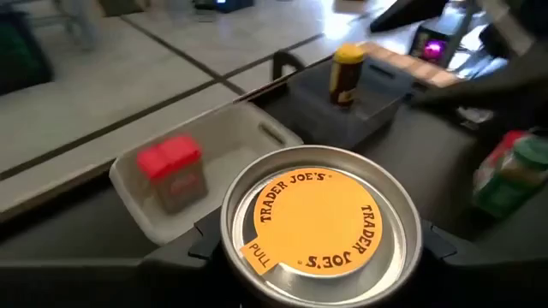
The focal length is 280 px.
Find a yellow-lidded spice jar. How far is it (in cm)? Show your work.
Location: (348, 56)
Edge pixels: (337, 103), (352, 43)
Size in pixels = sqrt((352 - 337)^2 + (103 - 43)^2) = 62 px
Physical size: about 10.6 cm
Depth = focal length * physical size / size in pixels = 280 * 10.6 / 62 = 47.9 cm
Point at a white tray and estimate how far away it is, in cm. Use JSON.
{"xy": [236, 133], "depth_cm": 43.1}
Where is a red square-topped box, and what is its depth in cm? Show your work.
Location: (168, 161)
Edge pixels: (152, 185), (200, 156)
Size in pixels = sqrt((200 - 152)^2 + (185 - 156)^2) = 56 px
Physical size: about 6.3 cm
Depth = focal length * physical size / size in pixels = 280 * 6.3 / 56 = 31.5 cm
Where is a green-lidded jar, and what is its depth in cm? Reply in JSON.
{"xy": [518, 176], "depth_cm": 32.6}
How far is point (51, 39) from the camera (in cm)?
275.9
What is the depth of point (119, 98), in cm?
205.3
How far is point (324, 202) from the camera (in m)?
0.062
